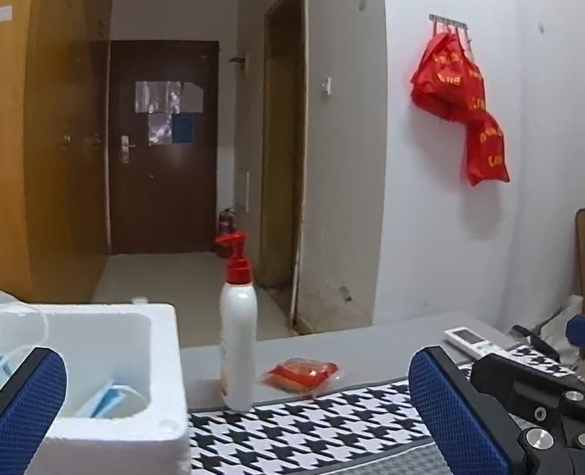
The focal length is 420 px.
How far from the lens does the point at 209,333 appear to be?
2284 millimetres

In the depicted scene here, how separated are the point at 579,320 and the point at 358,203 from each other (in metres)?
1.51

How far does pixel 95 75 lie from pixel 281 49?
138.8 centimetres

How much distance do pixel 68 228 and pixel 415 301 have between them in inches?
66.48

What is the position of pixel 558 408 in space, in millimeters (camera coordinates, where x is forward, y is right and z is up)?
(107, 88, -55)

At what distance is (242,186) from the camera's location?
3587 millimetres

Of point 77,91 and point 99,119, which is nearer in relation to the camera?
point 77,91

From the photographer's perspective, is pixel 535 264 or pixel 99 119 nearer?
pixel 535 264

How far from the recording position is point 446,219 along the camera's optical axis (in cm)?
160.6

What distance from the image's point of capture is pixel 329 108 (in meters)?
1.89

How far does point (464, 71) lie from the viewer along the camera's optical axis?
4.503 feet

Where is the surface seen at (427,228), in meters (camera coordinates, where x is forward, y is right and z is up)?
(1.582, 0.536, 0.035)

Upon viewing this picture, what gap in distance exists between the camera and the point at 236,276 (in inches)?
16.81

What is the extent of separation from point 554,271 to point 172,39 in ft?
11.86

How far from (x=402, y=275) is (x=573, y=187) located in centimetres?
123.9

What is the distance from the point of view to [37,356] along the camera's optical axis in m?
0.09

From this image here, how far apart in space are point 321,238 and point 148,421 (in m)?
1.90

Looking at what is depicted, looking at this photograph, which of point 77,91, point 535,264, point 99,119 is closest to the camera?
point 535,264

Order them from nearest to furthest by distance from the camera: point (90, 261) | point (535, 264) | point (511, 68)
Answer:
point (511, 68) → point (535, 264) → point (90, 261)

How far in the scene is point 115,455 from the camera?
16.1 cm

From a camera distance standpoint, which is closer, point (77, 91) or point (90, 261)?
point (77, 91)

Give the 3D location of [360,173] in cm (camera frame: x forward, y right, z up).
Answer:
(166.2, 27.8, 25.7)

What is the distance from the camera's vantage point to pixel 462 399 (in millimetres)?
87
